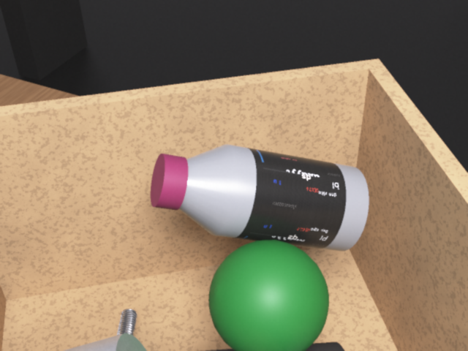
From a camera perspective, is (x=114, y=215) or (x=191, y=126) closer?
(x=191, y=126)

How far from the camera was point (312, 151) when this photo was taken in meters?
0.46

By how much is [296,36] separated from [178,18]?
471 mm

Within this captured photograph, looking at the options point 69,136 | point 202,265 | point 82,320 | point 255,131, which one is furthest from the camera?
point 202,265

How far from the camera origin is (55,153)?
41.5 cm

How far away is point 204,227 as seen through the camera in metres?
0.35

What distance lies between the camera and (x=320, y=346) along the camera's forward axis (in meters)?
0.37

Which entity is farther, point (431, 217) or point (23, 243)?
point (23, 243)

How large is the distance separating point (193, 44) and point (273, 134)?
187.8 centimetres

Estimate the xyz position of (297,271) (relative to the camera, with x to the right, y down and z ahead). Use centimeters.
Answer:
(3.3, 5.0, 32.8)

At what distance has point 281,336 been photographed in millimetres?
321

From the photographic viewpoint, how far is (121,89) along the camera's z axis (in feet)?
6.69

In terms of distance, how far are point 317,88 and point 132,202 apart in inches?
6.07

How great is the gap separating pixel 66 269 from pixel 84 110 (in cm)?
14.5

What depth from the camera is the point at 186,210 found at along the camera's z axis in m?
0.35

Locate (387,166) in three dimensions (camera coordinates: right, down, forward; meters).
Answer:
(0.101, -0.006, 0.416)

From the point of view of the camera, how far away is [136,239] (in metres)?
0.48

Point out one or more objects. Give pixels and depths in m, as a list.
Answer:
- bottle (265, 196): 0.340 m
